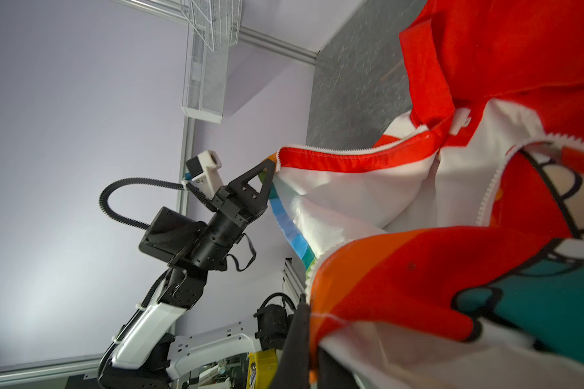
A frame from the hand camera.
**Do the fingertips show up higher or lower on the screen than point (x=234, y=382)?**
The fingertips are higher in the photo.

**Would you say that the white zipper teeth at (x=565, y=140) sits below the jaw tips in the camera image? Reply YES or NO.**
NO.

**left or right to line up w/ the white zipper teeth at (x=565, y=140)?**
I'm going with right.

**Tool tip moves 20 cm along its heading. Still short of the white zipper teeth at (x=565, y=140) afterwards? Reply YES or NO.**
NO

